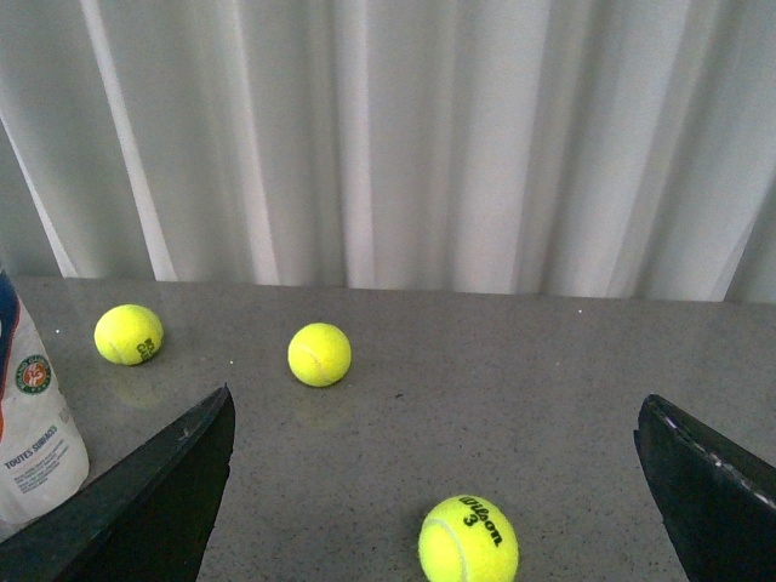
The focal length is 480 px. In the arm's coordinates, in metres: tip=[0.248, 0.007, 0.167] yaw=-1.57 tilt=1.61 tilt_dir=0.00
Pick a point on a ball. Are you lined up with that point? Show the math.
Ball: pixel (467, 545)
Going straight down, the gripper lands: below the image
Gap right in the image ≈ 0.035 m
Gap up in the image ≈ 0.117 m
Image right, in the arm's axes = (cos(yaw), sin(yaw)) = (cos(-1.57), sin(-1.57)) = (0.001, -1.000)
Image up, in the arm's axes = (-sin(yaw), cos(yaw)) = (1.000, 0.001)
Move = gap right × image right + gap up × image up = 0.035 × (0.001, -1.000) + 0.117 × (1.000, 0.001) = (0.117, -0.035) m
New position = tip + move = (0.248, 0.007) + (0.117, -0.035) = (0.365, -0.028) m
Length of the move = √(0.117² + (-0.035)²) = 0.122 m
Lined up (within 0.02 m)? 0.122 ≥ 0.02, so no
